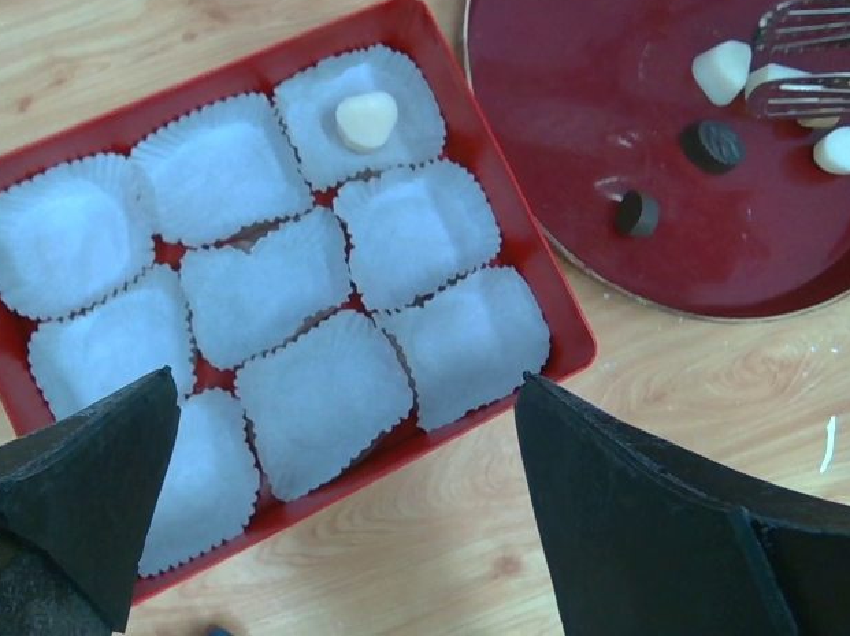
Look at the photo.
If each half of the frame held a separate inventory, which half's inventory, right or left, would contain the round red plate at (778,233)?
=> right
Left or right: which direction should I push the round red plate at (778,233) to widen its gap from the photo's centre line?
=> right
